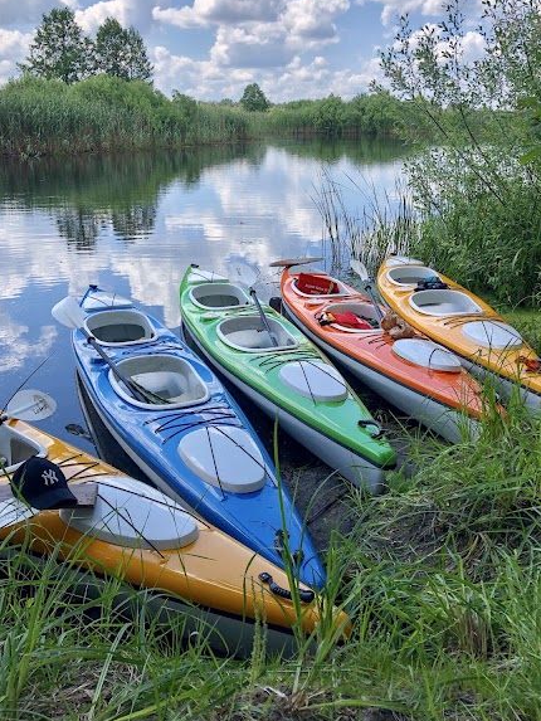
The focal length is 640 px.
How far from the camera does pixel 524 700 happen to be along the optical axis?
1.44m

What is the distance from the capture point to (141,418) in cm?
396

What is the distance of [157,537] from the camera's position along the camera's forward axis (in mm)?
2691

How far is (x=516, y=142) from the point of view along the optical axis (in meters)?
6.32

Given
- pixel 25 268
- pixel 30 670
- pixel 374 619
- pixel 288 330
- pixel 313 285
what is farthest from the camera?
pixel 25 268

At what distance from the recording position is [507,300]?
6.16m

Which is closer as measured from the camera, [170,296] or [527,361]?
[527,361]

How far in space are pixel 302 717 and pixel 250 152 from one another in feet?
88.7

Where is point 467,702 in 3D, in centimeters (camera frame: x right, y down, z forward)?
(45, 79, 149)

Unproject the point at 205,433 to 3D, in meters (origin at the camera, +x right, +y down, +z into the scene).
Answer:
(-0.37, 0.41, 3.65)

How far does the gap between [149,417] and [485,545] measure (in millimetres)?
2137

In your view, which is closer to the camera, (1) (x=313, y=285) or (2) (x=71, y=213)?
(1) (x=313, y=285)

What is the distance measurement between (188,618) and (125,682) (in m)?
1.12

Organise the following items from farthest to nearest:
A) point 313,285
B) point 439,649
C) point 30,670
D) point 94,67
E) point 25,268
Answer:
point 94,67
point 25,268
point 313,285
point 439,649
point 30,670

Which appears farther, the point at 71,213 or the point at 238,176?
the point at 238,176

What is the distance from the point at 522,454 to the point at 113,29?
52.7m

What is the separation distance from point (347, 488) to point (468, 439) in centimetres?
97

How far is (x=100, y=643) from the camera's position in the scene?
1.68 m

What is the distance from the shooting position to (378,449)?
3742mm

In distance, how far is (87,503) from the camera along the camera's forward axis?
2714 millimetres

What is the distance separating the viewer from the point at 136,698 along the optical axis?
1.42 meters

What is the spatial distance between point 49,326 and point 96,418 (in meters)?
2.42

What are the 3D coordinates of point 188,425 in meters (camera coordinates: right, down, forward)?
(-0.49, 0.39, 3.82)
